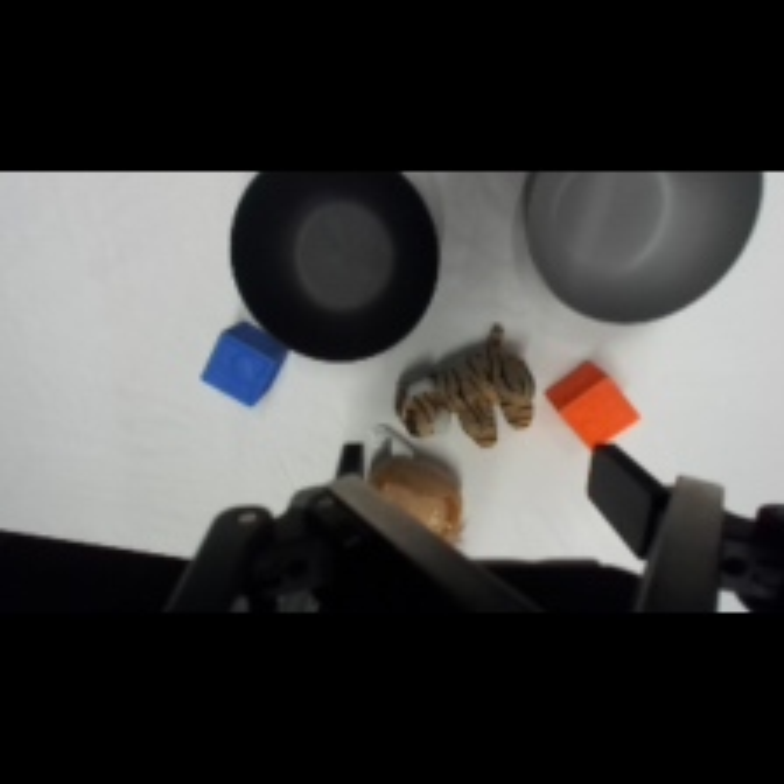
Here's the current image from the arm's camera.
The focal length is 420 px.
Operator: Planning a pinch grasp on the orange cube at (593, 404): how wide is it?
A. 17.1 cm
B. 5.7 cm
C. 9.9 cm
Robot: B.
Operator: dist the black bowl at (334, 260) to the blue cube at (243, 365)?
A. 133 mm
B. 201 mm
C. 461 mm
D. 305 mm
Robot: A.
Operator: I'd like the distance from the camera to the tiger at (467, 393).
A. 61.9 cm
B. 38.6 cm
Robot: B.
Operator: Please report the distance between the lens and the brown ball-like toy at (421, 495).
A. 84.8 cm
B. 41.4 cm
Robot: B.
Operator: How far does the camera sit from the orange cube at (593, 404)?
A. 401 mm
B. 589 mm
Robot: A.
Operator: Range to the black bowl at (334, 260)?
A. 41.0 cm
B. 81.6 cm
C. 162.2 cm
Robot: A.
